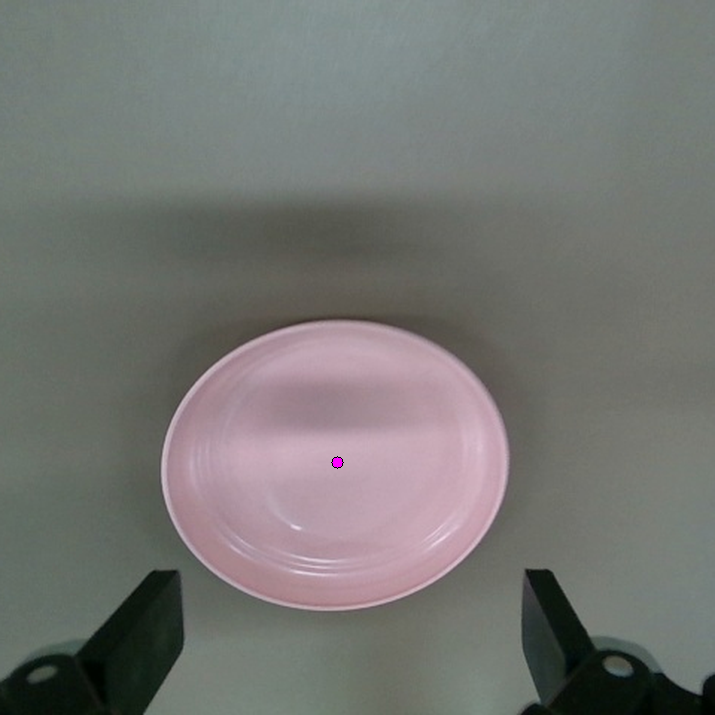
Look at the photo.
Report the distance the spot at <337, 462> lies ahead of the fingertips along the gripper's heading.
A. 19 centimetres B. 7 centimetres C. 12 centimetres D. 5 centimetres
A. 19 centimetres
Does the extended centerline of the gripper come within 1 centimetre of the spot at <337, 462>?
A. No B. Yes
A. No
